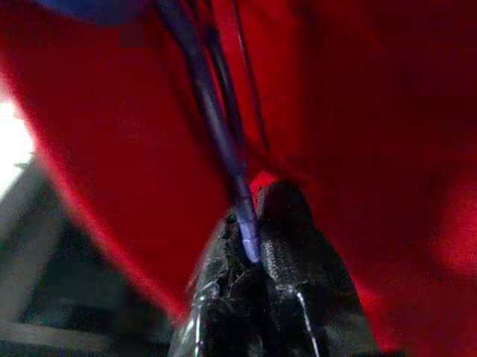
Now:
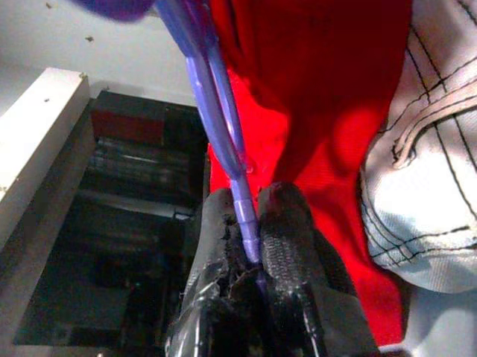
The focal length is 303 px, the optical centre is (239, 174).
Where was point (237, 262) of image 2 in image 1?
on the gripper
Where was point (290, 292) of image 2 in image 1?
on the gripper
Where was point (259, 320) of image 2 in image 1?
on the gripper
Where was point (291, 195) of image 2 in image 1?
on the gripper
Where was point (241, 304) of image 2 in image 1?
on the gripper
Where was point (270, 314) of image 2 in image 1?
on the gripper
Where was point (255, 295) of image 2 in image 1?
on the gripper
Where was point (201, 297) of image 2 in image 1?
on the gripper
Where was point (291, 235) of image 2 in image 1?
on the gripper
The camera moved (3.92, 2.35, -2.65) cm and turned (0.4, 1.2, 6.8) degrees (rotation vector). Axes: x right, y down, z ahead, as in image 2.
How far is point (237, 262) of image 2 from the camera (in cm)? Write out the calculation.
Same point in image 1: it moves with the camera, so can't triangulate
Depth ~ 6.6 cm
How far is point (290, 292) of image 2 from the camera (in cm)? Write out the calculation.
Same point in image 1: it moves with the camera, so can't triangulate
Depth ~ 5.7 cm
